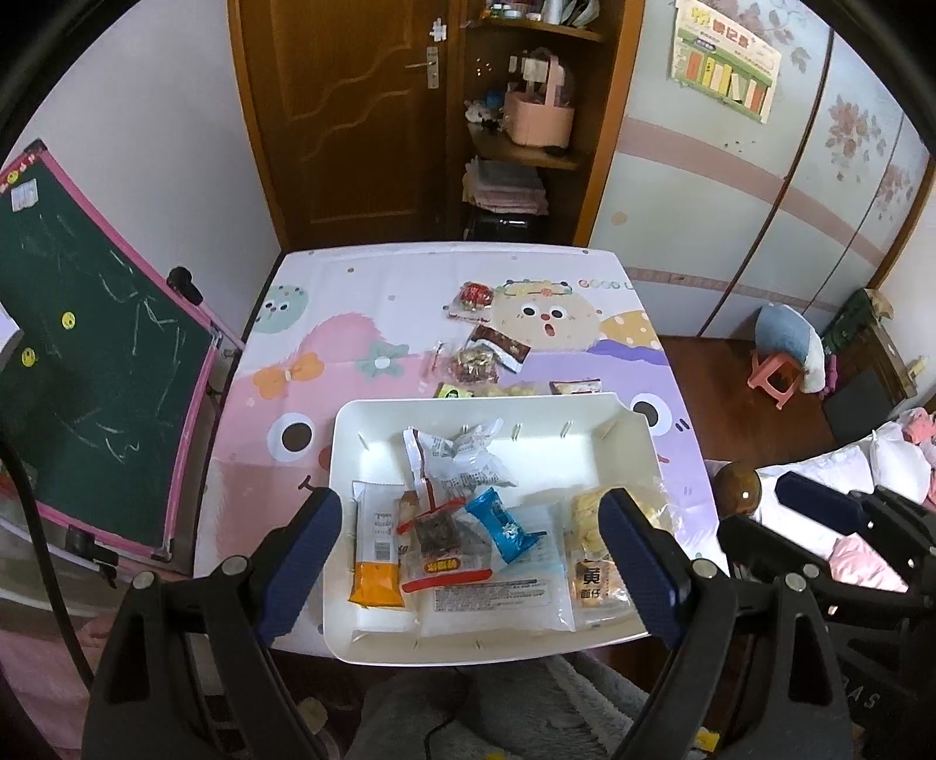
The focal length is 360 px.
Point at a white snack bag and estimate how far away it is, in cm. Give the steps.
Location: (446, 468)
Endpoints: (411, 470), (492, 454)
Span in pixels = √((492 - 411)² + (470 - 454)²) = 83 px
Real span ≈ 8.2 cm
Depth = focal length × real span / span in pixels = 360 × 8.2 / 83 = 35.6 cm
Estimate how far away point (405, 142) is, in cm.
120.0
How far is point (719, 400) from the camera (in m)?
1.271
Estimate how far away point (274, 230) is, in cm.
144.0
